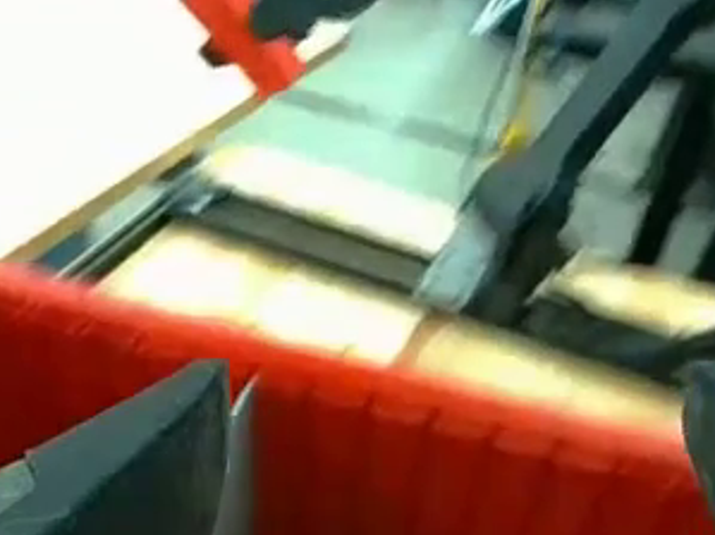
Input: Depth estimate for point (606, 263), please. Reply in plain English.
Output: Seen from the camera, point (606, 263) lies at a depth of 846 millimetres.
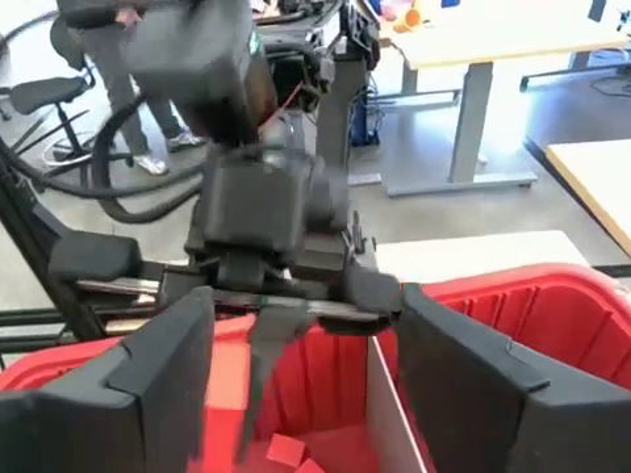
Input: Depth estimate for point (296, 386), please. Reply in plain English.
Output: Seen from the camera, point (296, 386) lies at a depth of 446 millimetres.
